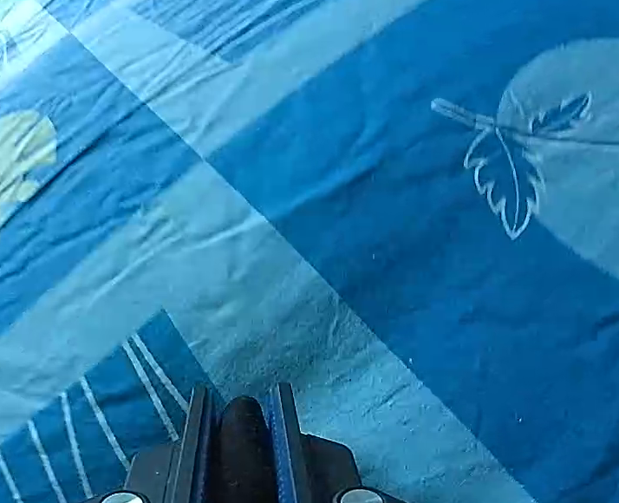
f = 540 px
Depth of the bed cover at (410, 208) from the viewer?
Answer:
0.153 meters
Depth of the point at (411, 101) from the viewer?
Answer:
0.180 meters
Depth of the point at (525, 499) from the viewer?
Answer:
0.098 meters
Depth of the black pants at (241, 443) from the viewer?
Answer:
0.112 meters
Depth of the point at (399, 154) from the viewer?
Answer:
0.166 meters
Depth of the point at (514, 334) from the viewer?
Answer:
0.121 meters
